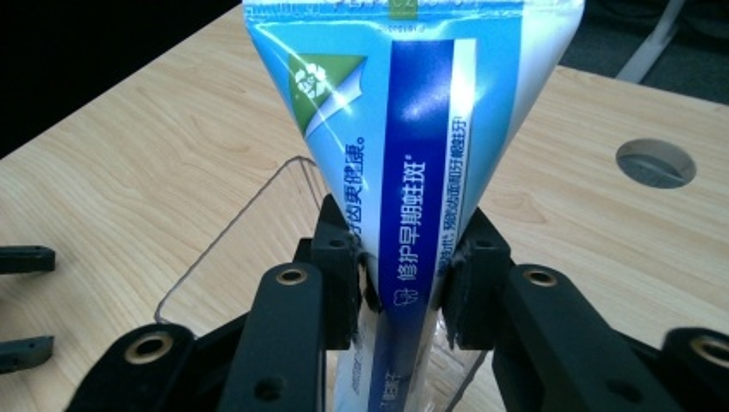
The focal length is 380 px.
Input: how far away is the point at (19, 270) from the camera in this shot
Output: 28.5cm
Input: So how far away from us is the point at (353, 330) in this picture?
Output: 8.1cm
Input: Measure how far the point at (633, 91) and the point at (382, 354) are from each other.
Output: 34.8cm
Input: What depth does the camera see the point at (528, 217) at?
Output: 26.3cm
